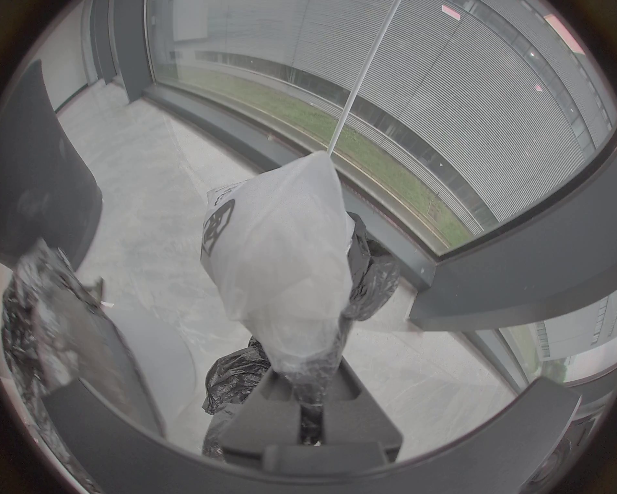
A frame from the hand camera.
Identify whichever of the surface at [452, 254] and the surface at [189, 266] lies farther from the camera. Return JSON.
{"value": "surface at [452, 254]"}
Camera distance of the surface at [207, 117]? Use m. Return JSON.
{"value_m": 0.341}
How far does the surface at [315, 107] lie from the point of view of this shot? Use m. Return JSON.
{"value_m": 0.270}
Checking: how far is the surface at [458, 196] from my camera right now? Use m. Return JSON.
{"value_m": 0.232}
What's the depth of the surface at [197, 218] in this frame? Use m. Return JSON.
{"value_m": 0.284}
Depth of the surface at [192, 244] from the viewer? Use m. Return JSON.
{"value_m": 0.265}
What's the straight distance from the surface at [315, 107] over to the surface at [458, 196]? Use m. Return JSON.
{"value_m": 0.314}
how far between the surface at [452, 254] and the surface at [207, 117]
Use m. Return JSON.
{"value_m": 0.691}
